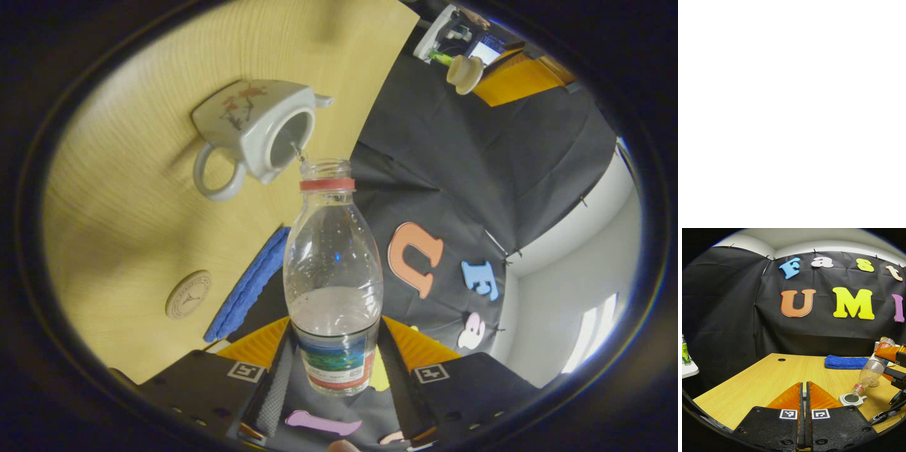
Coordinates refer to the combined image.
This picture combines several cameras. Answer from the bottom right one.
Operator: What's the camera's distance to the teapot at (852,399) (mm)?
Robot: 162 mm or so.
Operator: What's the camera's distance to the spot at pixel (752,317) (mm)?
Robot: 826 mm or so.
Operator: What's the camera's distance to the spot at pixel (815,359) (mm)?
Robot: 632 mm or so.
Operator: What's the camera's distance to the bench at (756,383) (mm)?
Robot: 326 mm or so.
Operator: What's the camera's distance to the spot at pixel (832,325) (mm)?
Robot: 679 mm or so.
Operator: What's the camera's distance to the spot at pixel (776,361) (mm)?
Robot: 606 mm or so.
